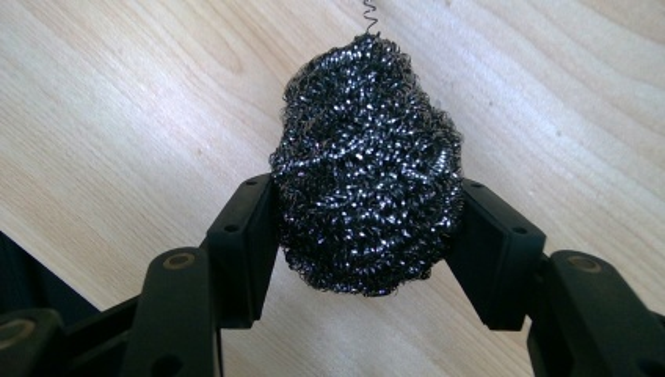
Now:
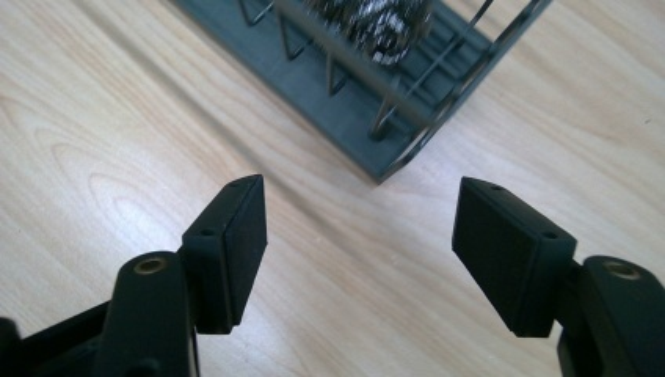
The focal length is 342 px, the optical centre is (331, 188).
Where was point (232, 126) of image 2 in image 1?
out of view
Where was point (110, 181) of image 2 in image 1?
out of view
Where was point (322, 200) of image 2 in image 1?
out of view
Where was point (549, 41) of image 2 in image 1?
out of view
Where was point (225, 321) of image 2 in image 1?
on the gripper
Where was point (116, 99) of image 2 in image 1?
out of view
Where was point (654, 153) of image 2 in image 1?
out of view
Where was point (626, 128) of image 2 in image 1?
out of view
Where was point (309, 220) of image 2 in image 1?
out of view
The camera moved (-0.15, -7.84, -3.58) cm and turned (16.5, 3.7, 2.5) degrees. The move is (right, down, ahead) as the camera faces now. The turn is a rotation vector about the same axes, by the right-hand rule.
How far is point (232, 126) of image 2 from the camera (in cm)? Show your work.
Match in image 1: out of view, so can't triangulate
Estimated depth ≈ 20.8 cm
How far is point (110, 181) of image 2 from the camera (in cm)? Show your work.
Match in image 1: out of view, so can't triangulate
Estimated depth ≈ 20.1 cm
